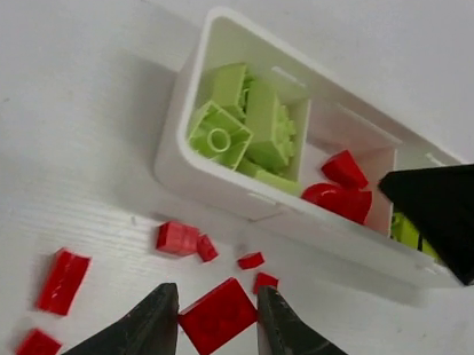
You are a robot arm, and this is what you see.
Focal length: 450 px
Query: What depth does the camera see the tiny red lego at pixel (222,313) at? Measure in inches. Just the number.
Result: 6
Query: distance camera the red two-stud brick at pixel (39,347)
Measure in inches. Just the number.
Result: 9
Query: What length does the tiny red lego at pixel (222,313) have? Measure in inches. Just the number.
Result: 1
